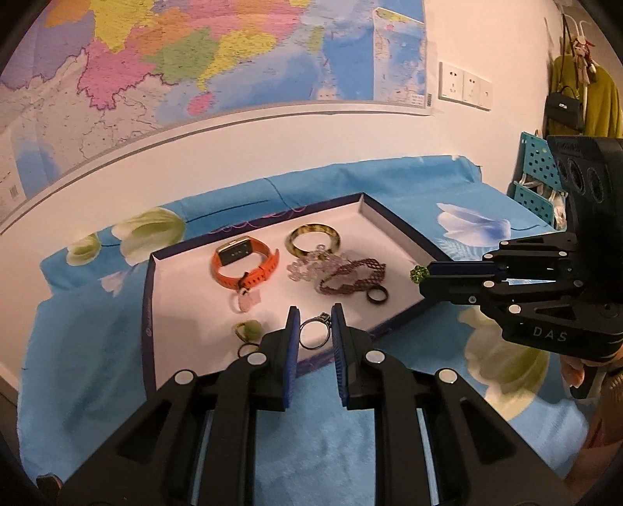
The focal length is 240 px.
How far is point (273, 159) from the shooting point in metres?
0.342

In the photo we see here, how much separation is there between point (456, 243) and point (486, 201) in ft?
0.677

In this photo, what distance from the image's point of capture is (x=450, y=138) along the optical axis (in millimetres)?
457

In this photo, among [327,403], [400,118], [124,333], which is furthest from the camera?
[400,118]

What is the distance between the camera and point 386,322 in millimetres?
170

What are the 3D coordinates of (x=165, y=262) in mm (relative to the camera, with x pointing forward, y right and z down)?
(251, -179, 14)

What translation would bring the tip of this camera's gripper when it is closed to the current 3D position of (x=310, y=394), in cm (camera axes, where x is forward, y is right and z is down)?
(2.4, -0.2, 7.2)

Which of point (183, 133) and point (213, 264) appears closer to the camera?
point (213, 264)

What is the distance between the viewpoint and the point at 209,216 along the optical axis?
0.324 meters

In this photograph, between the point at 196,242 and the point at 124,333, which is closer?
the point at 124,333

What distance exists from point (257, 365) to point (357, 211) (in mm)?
296

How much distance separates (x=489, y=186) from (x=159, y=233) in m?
0.680

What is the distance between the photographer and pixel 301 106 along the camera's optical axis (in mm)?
310

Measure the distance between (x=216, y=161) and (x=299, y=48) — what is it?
20.8cm

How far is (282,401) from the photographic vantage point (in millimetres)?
66

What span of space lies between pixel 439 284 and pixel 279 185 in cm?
27.5

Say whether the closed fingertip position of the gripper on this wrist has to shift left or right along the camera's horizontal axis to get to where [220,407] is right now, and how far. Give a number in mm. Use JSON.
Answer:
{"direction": "left", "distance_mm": 26}

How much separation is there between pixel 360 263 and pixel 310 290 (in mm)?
60

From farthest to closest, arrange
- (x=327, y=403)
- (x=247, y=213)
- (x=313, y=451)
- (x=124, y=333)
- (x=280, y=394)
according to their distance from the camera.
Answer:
(x=247, y=213) → (x=124, y=333) → (x=327, y=403) → (x=313, y=451) → (x=280, y=394)

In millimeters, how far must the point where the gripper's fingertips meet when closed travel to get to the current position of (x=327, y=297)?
98

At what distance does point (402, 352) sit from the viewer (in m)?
0.178

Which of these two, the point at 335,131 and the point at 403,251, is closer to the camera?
the point at 403,251

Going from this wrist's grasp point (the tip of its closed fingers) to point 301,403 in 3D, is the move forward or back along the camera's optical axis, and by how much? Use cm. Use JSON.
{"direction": "forward", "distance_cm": 1.9}

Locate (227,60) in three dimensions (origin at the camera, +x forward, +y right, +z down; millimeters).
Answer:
(226, -114, -251)

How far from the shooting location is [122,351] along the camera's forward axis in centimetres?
16.4

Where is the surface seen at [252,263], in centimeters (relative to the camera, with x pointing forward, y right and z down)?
(26.3, -6.8, 1.4)

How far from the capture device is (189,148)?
0.918ft
